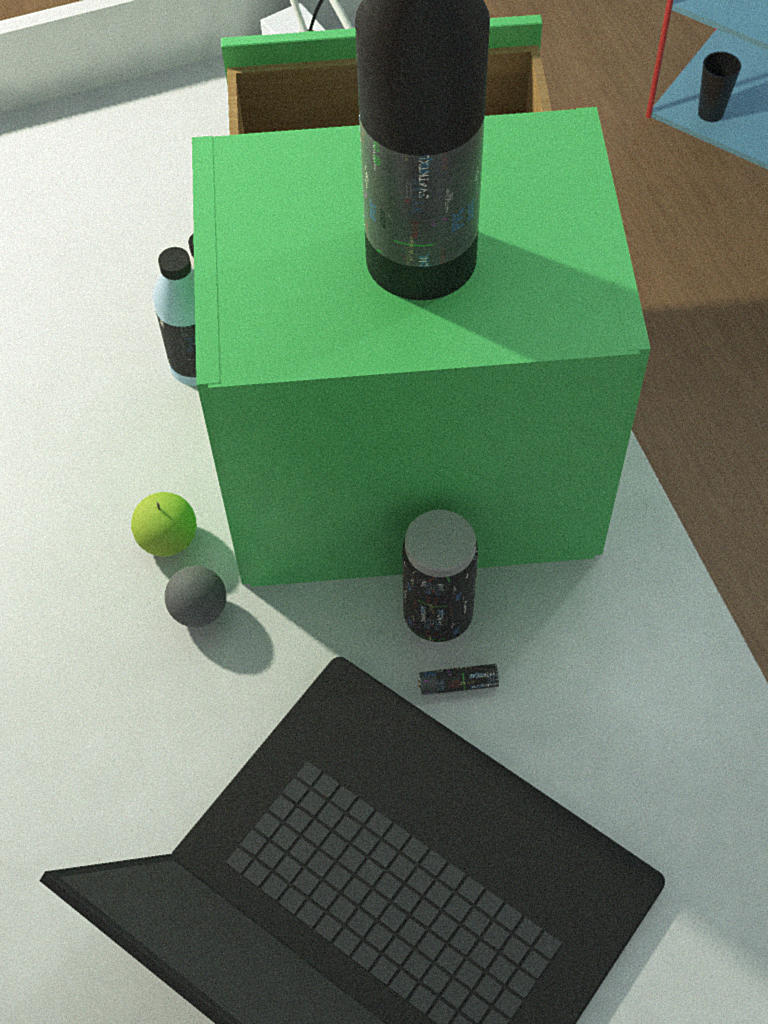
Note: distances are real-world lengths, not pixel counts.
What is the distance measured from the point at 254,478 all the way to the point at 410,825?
1.059ft

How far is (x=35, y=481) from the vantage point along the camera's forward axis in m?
1.406

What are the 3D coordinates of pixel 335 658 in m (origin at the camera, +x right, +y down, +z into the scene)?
(-0.044, 0.133, 1.289)

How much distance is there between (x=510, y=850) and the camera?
1196 mm

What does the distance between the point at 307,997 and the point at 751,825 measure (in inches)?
16.16

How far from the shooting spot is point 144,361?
1.479 meters

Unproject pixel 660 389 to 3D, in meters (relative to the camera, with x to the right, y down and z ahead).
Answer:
(0.440, -0.195, 2.264)

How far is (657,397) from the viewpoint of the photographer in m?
2.256

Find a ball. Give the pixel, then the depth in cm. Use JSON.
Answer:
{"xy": [195, 596], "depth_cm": 127.7}

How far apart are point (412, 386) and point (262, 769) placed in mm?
376

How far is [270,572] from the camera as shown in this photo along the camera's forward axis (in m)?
1.320

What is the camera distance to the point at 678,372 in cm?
228.0

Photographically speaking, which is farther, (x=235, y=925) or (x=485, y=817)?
(x=485, y=817)

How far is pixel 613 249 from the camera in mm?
1125

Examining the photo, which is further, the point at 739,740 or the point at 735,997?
the point at 739,740

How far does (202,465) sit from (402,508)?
26.4 centimetres

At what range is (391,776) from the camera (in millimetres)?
1231

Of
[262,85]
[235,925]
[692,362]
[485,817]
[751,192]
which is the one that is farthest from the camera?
[751,192]

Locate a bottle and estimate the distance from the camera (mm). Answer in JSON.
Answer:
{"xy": [177, 312], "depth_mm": 1361}
